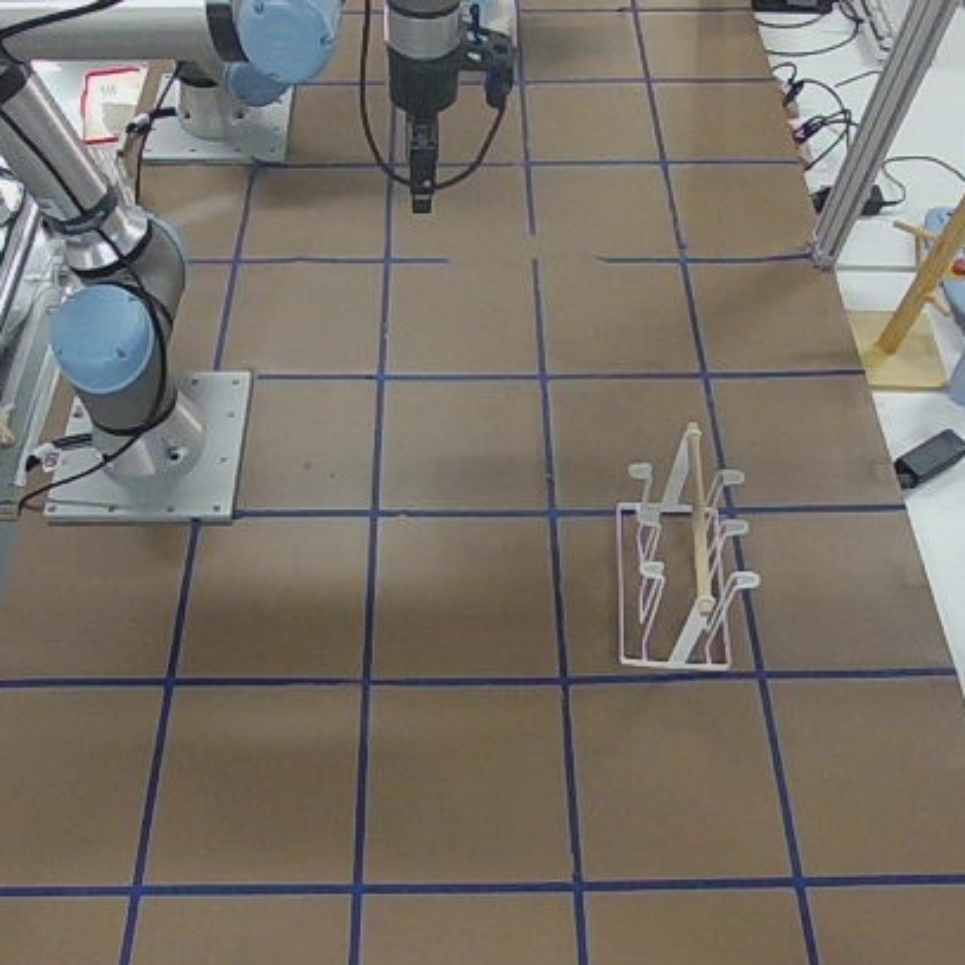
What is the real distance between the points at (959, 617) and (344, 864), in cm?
86.9
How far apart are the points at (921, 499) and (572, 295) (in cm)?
60.2
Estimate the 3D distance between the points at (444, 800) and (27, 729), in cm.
49.9
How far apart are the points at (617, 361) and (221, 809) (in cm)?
83.1
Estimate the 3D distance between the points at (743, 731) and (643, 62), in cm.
133.3
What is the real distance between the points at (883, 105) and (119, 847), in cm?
134.0
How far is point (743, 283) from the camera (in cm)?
139.0
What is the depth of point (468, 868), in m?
0.955
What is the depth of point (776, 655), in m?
1.071
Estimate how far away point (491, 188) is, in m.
1.505
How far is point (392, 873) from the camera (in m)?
0.952
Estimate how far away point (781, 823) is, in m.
0.975
